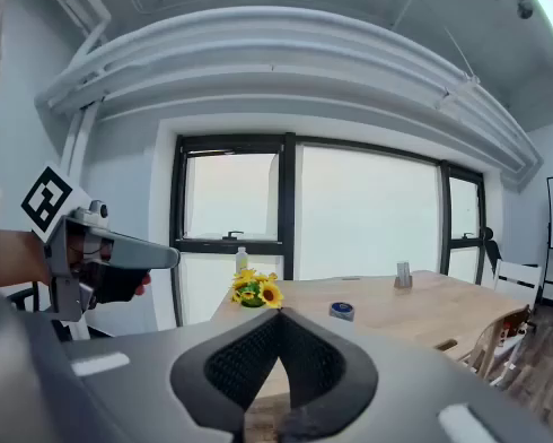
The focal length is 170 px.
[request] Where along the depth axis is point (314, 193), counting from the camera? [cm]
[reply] 131.9
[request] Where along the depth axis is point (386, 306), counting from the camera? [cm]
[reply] 58.2
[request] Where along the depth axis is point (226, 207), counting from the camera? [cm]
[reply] 130.6
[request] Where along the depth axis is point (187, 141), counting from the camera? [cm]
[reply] 122.8
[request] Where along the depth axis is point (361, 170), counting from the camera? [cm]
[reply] 132.6
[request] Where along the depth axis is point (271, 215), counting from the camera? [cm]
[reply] 130.0
